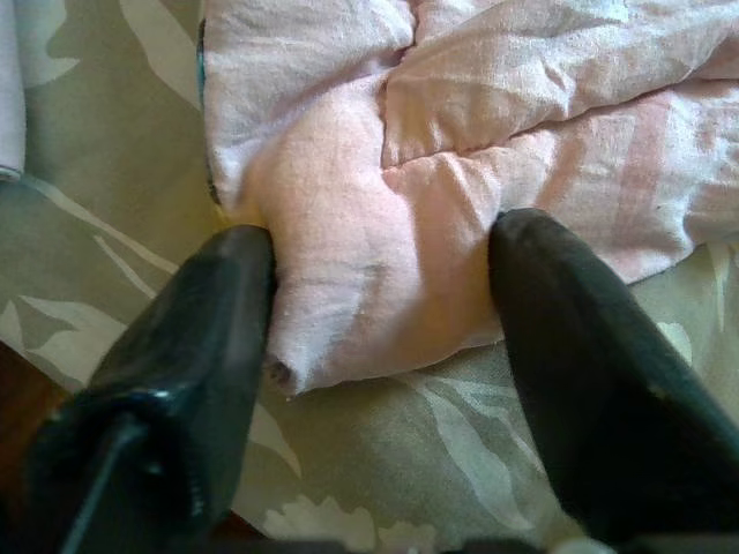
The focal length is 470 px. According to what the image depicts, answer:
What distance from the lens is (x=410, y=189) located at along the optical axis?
0.306ft

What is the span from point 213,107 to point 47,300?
0.073 m

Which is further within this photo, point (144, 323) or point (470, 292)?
point (470, 292)

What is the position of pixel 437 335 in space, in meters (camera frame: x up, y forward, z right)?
(-0.014, 0.097, 0.015)

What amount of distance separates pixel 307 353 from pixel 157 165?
58 mm

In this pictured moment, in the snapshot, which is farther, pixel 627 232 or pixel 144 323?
pixel 627 232

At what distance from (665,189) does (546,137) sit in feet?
0.108

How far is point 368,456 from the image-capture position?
0.120m

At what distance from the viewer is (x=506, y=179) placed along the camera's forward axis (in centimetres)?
9.7

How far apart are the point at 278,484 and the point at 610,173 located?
11.6cm

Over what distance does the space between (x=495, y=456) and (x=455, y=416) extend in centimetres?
1.6

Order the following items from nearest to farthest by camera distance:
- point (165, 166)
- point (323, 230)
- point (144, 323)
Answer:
point (144, 323) → point (323, 230) → point (165, 166)

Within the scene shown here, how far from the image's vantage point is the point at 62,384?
127 mm

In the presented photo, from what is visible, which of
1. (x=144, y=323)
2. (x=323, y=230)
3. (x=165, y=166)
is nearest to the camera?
(x=144, y=323)

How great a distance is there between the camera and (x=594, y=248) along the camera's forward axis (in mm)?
107

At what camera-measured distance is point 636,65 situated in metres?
0.102

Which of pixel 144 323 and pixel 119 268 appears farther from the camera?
pixel 119 268

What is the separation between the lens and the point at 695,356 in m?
0.126

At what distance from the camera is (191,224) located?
4.29 inches

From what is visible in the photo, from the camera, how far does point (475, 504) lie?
0.122 m

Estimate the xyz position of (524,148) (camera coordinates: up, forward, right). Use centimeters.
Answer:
(2.6, 9.9, 3.4)

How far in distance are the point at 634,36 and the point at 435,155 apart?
5.3 centimetres

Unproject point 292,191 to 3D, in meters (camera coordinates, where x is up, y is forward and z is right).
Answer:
(0.015, 0.087, -0.014)
